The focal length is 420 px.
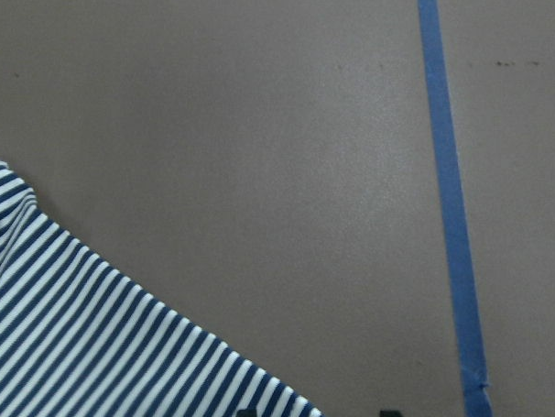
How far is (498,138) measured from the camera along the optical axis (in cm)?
19.7

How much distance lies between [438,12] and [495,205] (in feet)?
0.363

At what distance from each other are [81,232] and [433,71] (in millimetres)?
187

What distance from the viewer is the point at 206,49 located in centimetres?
22.4

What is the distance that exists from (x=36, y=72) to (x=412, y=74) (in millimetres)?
196

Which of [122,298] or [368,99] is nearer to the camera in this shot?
[122,298]

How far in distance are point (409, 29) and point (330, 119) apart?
69mm

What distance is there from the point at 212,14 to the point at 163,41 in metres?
0.031

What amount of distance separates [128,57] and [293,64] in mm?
88

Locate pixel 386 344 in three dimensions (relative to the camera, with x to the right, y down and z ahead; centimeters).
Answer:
(4.4, 5.4, 16.9)

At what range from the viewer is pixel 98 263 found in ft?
0.606

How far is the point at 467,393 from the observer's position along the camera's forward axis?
16.1 cm

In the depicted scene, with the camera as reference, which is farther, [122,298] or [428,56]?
[428,56]

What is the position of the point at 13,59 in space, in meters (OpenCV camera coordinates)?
(-0.142, -0.080, 0.228)

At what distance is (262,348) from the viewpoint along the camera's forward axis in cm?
17.1

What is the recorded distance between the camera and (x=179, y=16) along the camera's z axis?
23.2cm

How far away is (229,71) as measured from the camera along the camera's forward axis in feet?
0.716

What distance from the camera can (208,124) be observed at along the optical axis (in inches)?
8.19

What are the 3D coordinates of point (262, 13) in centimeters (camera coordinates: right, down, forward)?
(-0.8, -10.7, 23.0)

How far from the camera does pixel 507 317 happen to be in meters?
0.170
